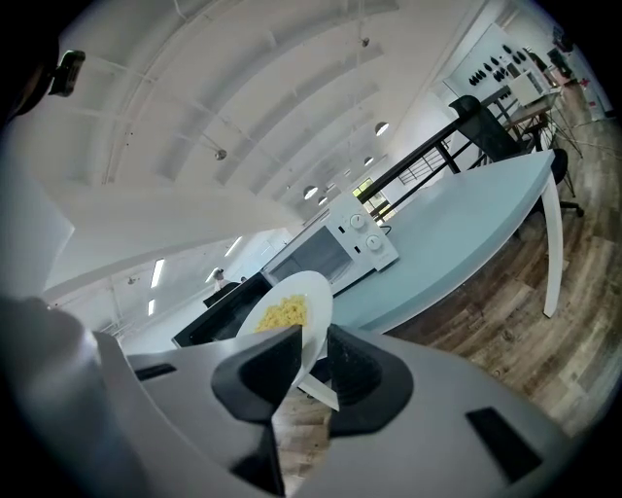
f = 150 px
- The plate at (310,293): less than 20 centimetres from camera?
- Yes
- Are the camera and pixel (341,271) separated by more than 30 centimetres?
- Yes
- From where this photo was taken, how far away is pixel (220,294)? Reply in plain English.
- The depth of pixel (220,294) is 94.6 centimetres.
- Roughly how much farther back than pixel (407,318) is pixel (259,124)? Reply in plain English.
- Pixel (259,124) is more remote from the camera than pixel (407,318) by 227.4 centimetres.
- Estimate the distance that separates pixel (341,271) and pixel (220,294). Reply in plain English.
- The distance of pixel (341,271) from pixel (220,294) is about 91.7 centimetres.
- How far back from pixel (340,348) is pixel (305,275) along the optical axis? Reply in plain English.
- Measured from the camera, pixel (305,275) sits behind pixel (340,348) by 7.9 centimetres.
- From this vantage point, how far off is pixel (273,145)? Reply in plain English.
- The picture puts pixel (273,145) at a depth of 328.9 centimetres.
